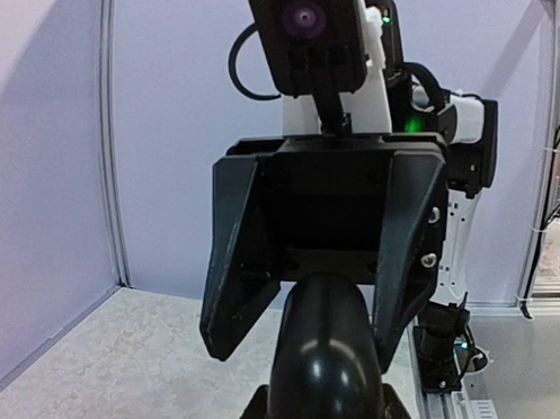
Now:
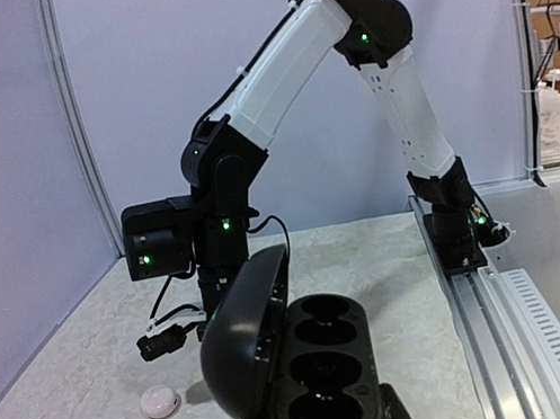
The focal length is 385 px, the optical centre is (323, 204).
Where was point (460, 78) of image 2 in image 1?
[479, 206]
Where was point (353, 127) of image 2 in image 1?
hidden
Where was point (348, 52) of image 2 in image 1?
moved
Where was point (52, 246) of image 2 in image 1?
[61, 264]
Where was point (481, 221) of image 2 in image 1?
[465, 345]
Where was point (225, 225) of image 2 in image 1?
moved
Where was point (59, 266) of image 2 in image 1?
[63, 284]
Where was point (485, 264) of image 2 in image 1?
[459, 389]
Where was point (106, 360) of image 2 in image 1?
[99, 396]
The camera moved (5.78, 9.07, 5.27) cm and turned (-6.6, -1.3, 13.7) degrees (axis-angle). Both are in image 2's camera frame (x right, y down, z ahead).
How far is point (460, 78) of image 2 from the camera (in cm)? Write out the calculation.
In image 1: (479, 206)
Lens distortion: too large to triangulate
Estimated depth: about 72.2 cm
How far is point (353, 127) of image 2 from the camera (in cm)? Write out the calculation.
In image 1: hidden, so can't triangulate
Estimated depth: about 77.3 cm
